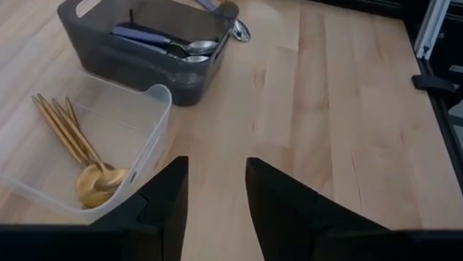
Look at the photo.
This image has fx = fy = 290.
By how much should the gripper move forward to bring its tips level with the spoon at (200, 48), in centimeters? Roughly 32.5 cm
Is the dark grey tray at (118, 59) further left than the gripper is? Yes
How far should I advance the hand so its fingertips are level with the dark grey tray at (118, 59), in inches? Roughly 10.0 in
